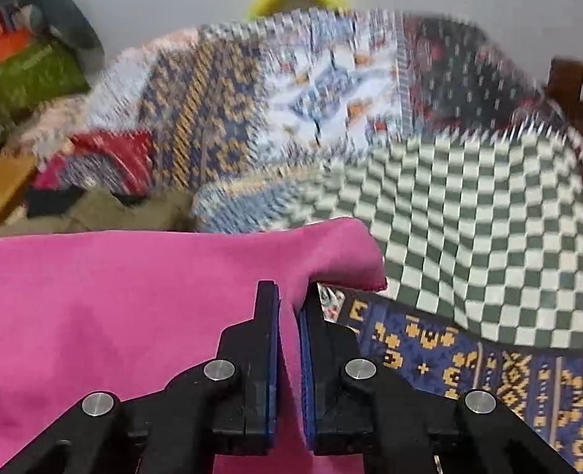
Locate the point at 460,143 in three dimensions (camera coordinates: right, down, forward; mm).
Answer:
(172, -92, 358)

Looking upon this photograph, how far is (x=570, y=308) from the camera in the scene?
0.806 ft

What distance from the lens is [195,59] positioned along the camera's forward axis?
0.572 m

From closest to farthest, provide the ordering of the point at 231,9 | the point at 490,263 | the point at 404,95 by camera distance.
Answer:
the point at 490,263 < the point at 404,95 < the point at 231,9

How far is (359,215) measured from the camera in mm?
294

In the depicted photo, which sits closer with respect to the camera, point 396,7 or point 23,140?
point 23,140

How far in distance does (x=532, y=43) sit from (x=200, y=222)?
1349 mm

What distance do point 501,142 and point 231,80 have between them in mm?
394

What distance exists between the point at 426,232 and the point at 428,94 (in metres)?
0.197

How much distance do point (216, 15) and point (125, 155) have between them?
0.987 m

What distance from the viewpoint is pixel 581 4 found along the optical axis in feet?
2.872

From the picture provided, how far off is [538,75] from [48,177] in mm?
1547

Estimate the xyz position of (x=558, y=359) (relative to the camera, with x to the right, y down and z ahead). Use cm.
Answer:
(20.2, 9.8, 23.1)

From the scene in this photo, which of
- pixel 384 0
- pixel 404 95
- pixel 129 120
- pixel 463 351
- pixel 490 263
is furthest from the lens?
pixel 384 0

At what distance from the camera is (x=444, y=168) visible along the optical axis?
35.1cm

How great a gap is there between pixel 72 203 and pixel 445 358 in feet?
1.560

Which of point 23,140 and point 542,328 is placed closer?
point 542,328

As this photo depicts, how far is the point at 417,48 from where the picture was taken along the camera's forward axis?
1.402 feet

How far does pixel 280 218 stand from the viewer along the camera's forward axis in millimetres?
292

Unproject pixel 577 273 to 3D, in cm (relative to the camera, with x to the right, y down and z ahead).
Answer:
(23.4, 3.6, 25.3)

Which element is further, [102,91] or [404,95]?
[102,91]

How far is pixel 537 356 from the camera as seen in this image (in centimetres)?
24.0

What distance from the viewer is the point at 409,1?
1.073 m
